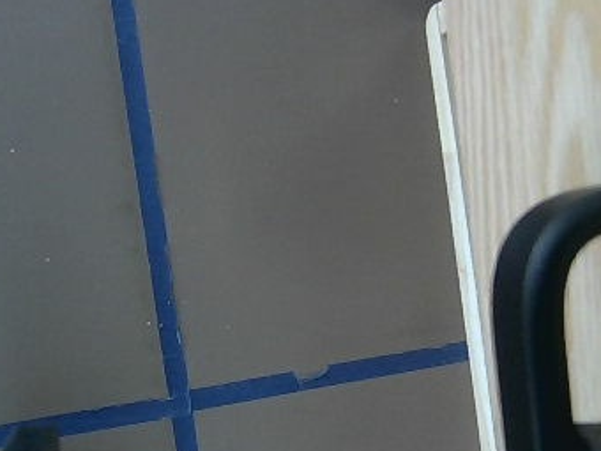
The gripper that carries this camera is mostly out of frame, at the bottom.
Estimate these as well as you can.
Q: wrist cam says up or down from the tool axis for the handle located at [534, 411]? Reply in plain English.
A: Going by the hand-eye camera, the hand must shift toward the handle located at [534, 411] up.
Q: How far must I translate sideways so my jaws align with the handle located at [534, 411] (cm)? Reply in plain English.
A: Centering the tool tip on the handle located at [534, 411] calls for a sideways translation of 3.7 cm right.
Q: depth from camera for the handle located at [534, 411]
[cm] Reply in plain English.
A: The range from the camera to the handle located at [534, 411] is 13.8 cm.
